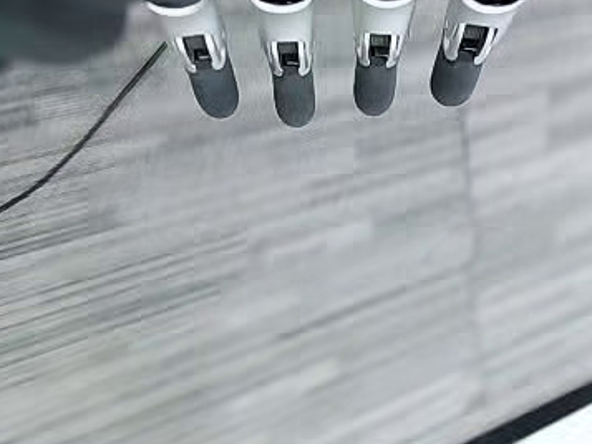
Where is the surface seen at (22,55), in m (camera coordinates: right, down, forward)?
(-0.045, -0.027, 0.084)

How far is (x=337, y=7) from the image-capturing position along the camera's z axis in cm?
65.9

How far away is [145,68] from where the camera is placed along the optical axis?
58.8 cm

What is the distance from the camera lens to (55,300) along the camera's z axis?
0.607 m

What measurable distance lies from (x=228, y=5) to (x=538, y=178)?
0.555 m

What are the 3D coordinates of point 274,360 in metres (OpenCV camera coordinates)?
(-0.031, 0.196, 0.740)

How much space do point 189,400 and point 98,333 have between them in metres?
0.159

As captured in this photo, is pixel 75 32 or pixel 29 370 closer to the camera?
pixel 75 32

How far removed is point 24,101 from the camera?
549 mm

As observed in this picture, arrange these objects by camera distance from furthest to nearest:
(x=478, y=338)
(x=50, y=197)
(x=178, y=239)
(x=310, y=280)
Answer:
(x=478, y=338)
(x=310, y=280)
(x=178, y=239)
(x=50, y=197)

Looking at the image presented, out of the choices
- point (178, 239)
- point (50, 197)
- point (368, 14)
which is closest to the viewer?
point (368, 14)

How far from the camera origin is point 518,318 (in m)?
0.906

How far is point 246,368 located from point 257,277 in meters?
0.134

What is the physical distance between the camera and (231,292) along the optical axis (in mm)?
691

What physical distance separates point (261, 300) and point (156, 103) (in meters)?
0.292

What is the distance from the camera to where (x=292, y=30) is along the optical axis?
11.9cm

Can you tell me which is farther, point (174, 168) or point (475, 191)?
point (475, 191)

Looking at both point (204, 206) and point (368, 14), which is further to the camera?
point (204, 206)

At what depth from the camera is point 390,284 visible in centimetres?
78.7

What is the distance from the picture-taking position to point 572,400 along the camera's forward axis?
0.998 metres

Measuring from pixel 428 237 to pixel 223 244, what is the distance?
1.045ft

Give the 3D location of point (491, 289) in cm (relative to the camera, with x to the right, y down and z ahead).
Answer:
(31.8, 10.9, 86.8)

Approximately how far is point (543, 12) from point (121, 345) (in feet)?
2.465
